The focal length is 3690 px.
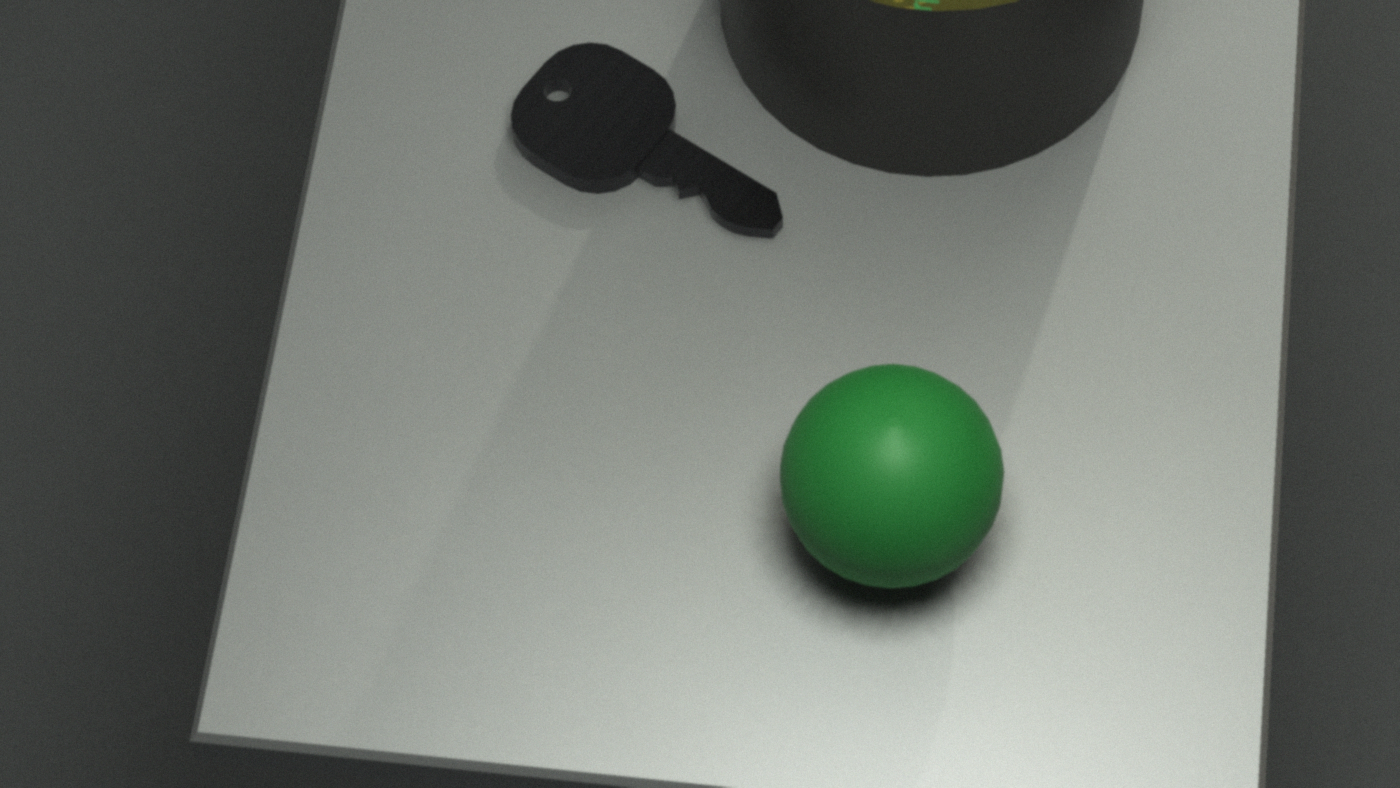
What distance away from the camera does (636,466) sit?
1.606 ft

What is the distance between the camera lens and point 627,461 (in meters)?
0.490

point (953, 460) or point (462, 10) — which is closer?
point (953, 460)

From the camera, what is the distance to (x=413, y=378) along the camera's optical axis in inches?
19.55

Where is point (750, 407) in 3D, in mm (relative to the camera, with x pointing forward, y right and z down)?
(493, 7, 2)

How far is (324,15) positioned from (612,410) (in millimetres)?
223

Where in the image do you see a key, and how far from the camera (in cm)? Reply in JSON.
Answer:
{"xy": [628, 138], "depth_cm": 51.0}

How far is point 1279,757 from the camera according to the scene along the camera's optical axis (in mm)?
618

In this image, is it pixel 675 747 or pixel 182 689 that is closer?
pixel 675 747

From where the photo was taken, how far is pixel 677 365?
0.497 m

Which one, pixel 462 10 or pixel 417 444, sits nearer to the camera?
pixel 417 444

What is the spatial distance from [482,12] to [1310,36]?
218 mm

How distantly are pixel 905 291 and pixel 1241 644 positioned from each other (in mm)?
68

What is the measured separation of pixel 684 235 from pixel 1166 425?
0.233 feet

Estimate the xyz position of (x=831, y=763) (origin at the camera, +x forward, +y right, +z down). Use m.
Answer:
(0.468, 0.017, 0.047)

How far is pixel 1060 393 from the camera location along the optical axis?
49.3 centimetres

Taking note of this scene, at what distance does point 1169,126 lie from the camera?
51.3 cm

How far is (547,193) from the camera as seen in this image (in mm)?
510
